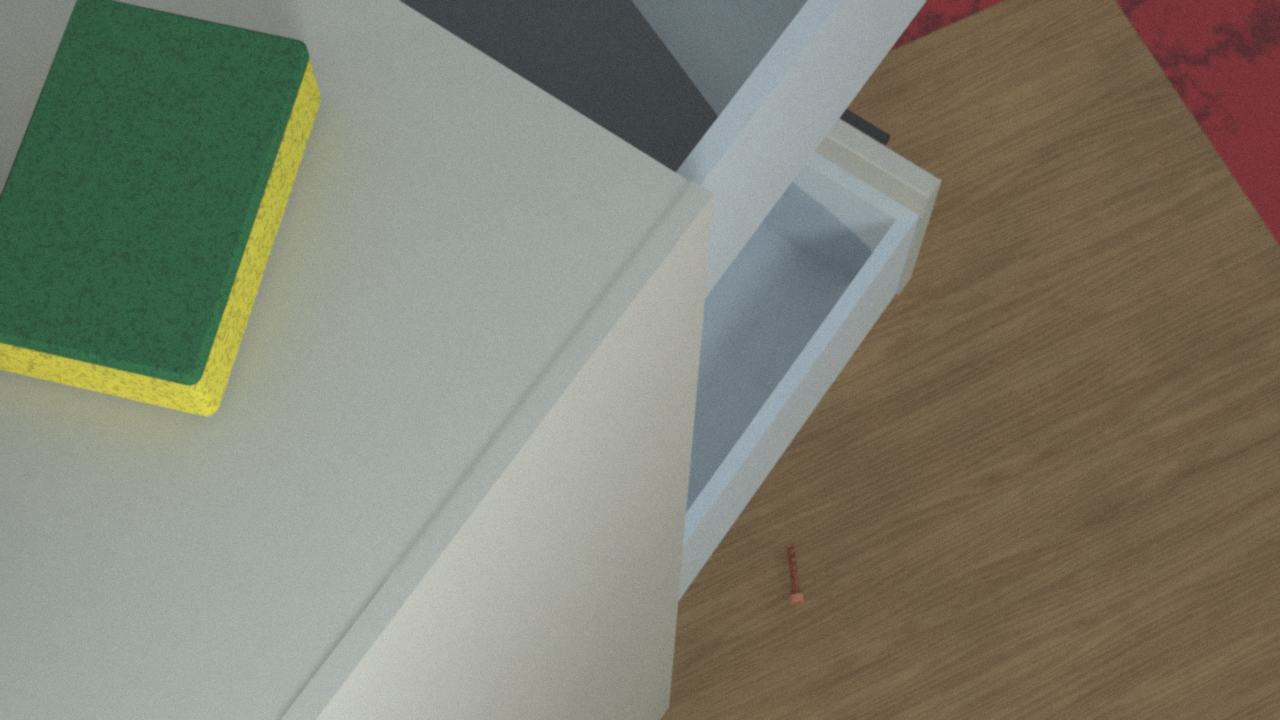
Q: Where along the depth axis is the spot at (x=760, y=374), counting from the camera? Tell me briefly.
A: Close to 108.0 cm.
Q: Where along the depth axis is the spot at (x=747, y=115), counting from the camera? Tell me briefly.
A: Close to 59.1 cm.
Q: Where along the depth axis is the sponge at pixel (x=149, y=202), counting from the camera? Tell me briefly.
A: Close to 51.4 cm.
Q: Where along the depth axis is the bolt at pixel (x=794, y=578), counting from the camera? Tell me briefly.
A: Close to 117.7 cm.
